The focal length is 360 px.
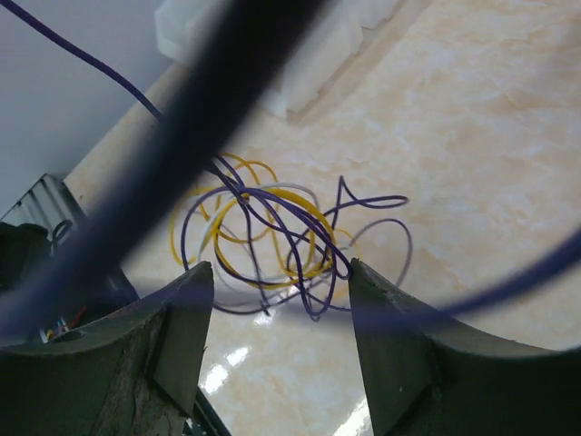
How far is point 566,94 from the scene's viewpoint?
361 millimetres

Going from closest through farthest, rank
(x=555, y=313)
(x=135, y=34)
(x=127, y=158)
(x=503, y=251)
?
(x=555, y=313)
(x=503, y=251)
(x=127, y=158)
(x=135, y=34)

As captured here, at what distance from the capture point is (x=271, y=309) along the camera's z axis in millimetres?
386

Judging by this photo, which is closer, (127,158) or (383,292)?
(383,292)

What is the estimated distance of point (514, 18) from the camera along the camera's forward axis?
1.396 ft

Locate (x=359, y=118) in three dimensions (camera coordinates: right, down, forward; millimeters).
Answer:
(88, -130, 450)

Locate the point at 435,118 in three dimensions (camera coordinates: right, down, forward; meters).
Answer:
(0.167, -0.118, 0.409)

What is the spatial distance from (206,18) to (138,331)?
60.8 centimetres

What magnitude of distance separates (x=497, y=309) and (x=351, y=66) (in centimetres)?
35.9

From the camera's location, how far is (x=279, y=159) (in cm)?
47.3

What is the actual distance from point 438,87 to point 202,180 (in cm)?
33.2

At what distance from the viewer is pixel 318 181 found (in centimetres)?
43.4

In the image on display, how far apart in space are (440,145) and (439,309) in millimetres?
180

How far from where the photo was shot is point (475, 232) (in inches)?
13.34

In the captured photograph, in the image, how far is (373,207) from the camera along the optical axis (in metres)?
0.39

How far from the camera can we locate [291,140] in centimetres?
47.8

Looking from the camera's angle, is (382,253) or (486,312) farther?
(382,253)
